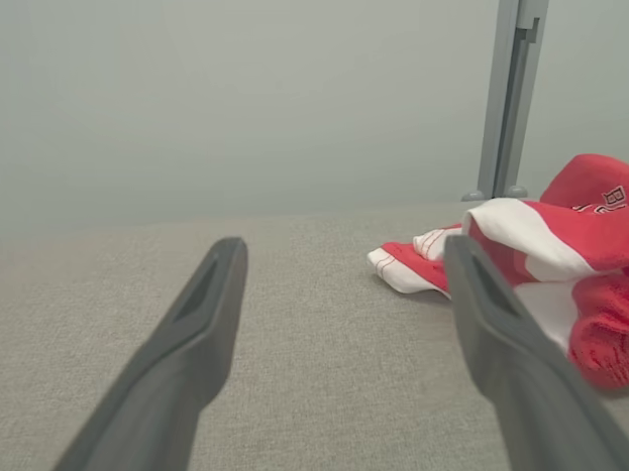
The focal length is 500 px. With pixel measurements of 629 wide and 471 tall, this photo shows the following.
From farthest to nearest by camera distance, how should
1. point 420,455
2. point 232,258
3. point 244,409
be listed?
point 244,409 > point 420,455 > point 232,258

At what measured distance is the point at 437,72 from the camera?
26.67 inches

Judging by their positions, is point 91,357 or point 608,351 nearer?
point 608,351

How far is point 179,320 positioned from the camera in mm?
86

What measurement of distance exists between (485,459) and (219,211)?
58.4cm

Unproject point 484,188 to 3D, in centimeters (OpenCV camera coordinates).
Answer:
(26.9, -7.5, 77.1)

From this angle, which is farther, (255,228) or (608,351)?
(255,228)

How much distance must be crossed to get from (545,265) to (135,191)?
2.009 ft

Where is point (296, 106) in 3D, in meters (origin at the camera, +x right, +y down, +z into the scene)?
(-0.025, -0.178, 0.683)

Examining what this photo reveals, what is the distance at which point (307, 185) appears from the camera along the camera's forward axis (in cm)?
74.2

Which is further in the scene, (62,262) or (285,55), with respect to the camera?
(285,55)

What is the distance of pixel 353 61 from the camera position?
66.0cm

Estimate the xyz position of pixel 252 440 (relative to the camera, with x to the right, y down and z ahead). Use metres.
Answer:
(-0.029, 0.097, 0.242)

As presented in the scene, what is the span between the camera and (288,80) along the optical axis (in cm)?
66.5

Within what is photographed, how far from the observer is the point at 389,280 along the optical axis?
0.33 m

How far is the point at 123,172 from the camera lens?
2.325ft

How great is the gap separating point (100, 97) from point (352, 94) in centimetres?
33.0

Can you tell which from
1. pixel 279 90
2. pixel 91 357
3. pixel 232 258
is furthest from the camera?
pixel 279 90

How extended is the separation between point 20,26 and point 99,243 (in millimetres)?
347

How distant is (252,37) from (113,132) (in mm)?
226

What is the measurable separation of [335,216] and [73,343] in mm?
238

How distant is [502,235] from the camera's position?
24.8cm

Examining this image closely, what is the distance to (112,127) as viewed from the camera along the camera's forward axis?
676 mm
